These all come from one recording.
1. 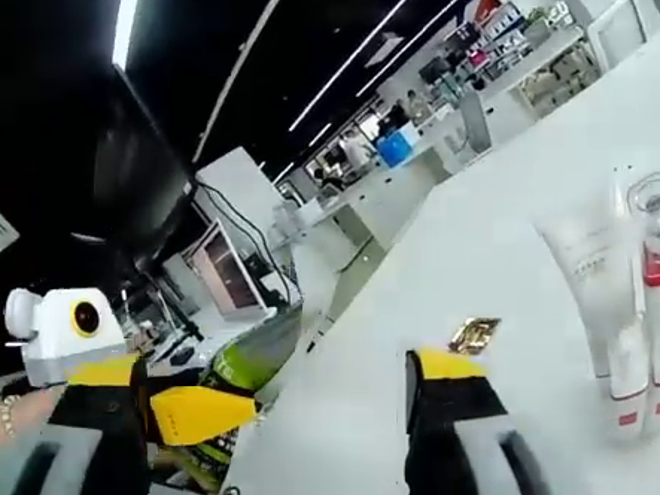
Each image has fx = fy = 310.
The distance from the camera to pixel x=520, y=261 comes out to 427 mm.
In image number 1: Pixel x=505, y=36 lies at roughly 3444 mm from the camera.
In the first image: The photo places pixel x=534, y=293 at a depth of 352 mm.
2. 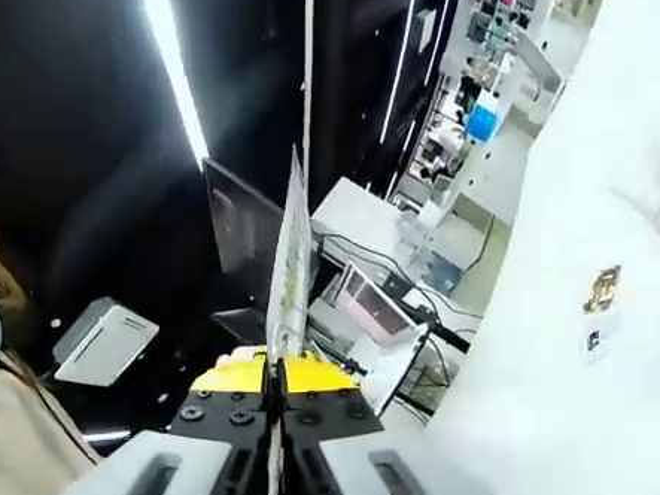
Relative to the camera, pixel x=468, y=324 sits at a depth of 1947 mm.
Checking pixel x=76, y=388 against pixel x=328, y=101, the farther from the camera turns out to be pixel x=328, y=101.
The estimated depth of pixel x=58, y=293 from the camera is 1768 mm.
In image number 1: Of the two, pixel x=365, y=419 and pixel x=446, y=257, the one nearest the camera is pixel x=365, y=419.
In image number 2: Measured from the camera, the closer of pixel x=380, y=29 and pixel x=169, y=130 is pixel x=169, y=130.
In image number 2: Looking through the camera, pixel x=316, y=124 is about 3675 mm away.
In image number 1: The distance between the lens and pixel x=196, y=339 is 1408 mm.
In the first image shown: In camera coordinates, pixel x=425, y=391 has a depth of 78 mm.
